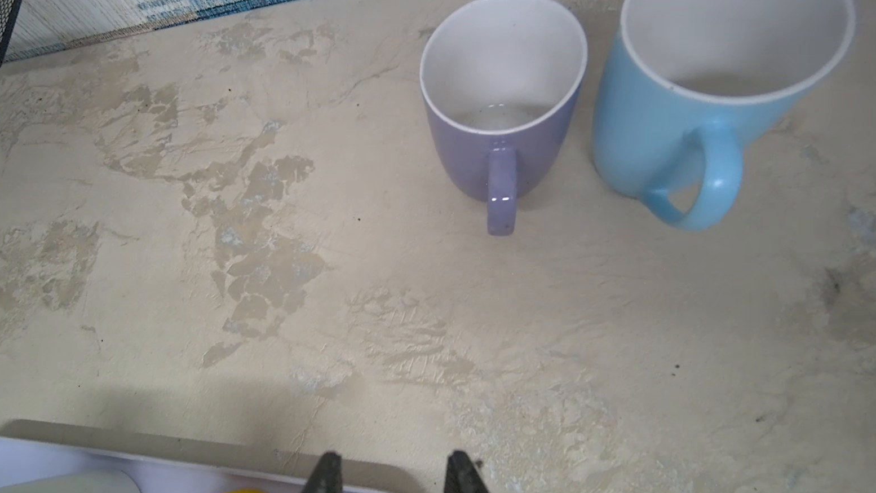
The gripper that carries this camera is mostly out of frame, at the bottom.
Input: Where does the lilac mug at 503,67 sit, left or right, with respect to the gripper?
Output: right
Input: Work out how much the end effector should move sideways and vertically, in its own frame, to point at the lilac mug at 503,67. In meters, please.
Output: 0.077 meters right and 0.081 meters up
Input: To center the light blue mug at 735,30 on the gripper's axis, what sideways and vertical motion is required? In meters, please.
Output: 0.177 meters right and 0.099 meters up
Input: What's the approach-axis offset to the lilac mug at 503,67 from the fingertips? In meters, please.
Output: 0.222 meters
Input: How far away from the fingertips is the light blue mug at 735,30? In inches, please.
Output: 10.1 inches
